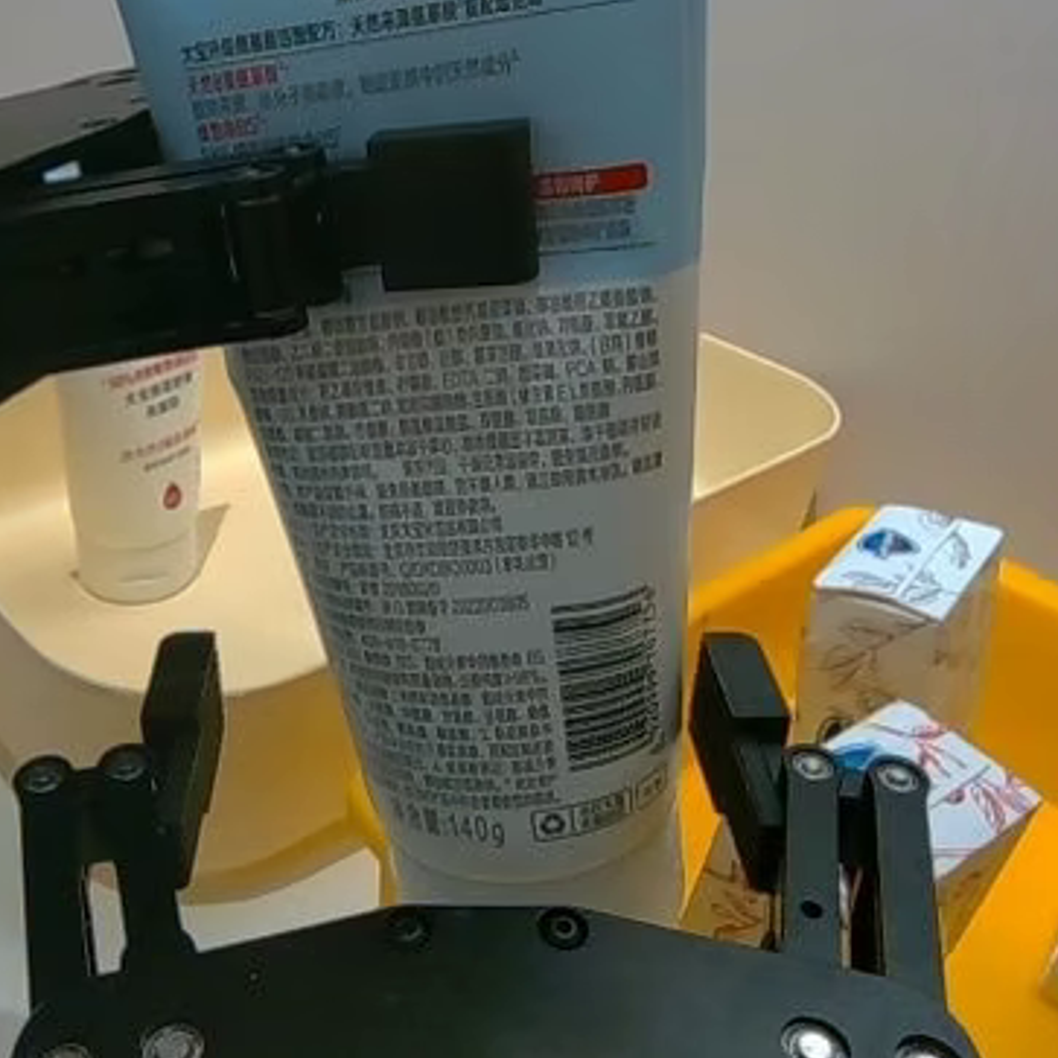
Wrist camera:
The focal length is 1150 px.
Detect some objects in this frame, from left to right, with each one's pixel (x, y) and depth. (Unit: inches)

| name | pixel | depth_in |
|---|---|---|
| white bottle | [129, 432] | 16.3 |
| small patterned box | [904, 610] | 11.5 |
| small patterned box | [980, 808] | 9.1 |

